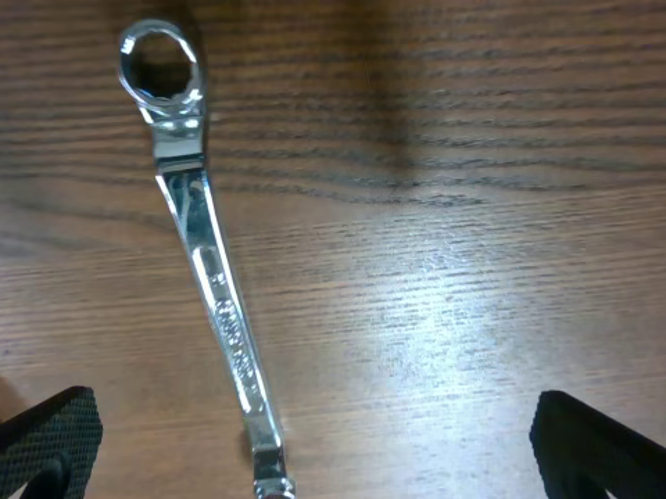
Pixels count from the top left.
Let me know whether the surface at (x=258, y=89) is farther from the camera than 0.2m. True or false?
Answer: false
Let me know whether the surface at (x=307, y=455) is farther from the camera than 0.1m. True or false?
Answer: true
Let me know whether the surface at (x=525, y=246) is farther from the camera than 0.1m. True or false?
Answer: true
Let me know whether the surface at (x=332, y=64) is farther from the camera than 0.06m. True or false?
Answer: true
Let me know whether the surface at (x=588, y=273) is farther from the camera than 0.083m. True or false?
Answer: true
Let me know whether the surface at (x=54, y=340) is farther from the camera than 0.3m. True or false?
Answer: false
